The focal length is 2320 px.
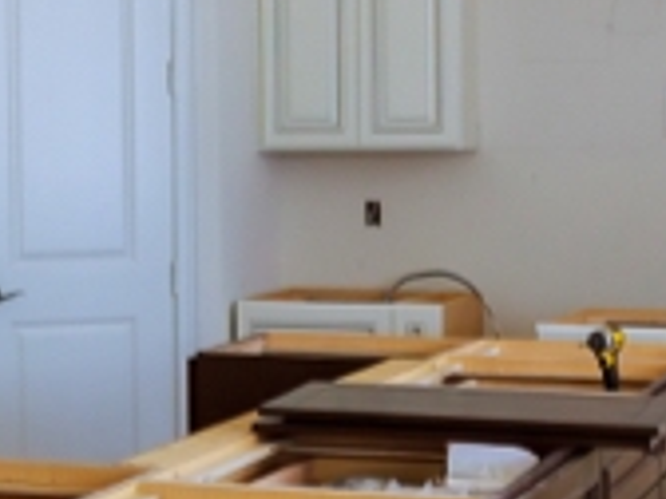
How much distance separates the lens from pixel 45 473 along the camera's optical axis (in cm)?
380

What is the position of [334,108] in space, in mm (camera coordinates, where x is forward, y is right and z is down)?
(7497, 0, -449)

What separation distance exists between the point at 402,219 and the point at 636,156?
772 mm

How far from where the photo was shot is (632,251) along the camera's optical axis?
7609 mm

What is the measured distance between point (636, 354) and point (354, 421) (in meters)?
1.43

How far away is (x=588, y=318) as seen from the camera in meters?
6.85

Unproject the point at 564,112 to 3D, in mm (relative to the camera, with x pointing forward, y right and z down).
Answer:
(7646, 727, -438)

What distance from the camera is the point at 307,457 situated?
4367 mm

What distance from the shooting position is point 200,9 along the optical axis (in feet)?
23.6

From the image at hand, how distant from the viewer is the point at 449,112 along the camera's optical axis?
7442mm

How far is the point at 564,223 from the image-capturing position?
7.66 meters

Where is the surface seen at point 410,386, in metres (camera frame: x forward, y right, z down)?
(4.94, 0.16, 0.29)

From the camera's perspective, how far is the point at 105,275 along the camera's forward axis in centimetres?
701

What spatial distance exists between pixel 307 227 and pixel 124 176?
100 centimetres

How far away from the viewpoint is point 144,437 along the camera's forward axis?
711 cm
